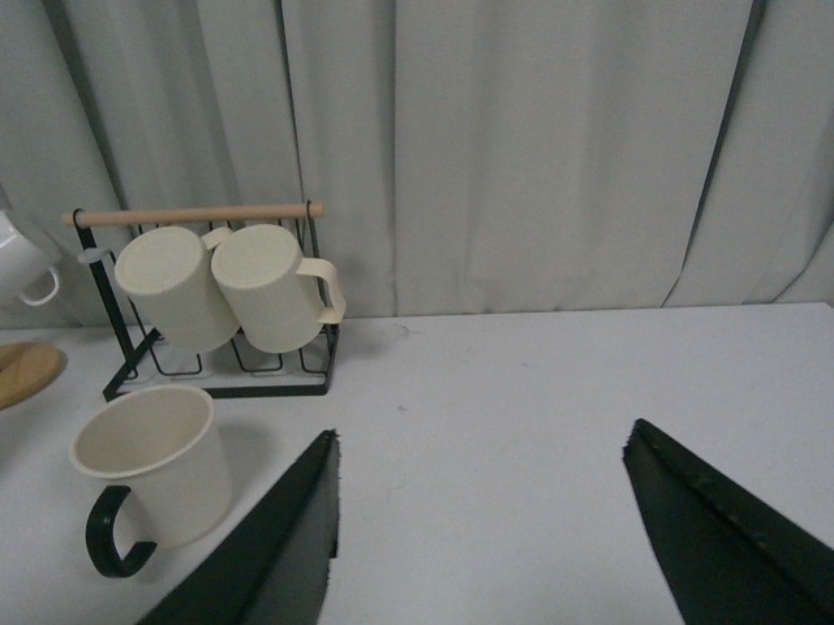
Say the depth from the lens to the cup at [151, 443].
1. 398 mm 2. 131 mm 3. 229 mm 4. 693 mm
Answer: 1
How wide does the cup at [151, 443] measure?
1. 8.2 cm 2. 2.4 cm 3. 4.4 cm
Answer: 1
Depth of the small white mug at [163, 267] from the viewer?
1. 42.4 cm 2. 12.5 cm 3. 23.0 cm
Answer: 1
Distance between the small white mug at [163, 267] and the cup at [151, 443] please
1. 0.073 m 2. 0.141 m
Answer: 2
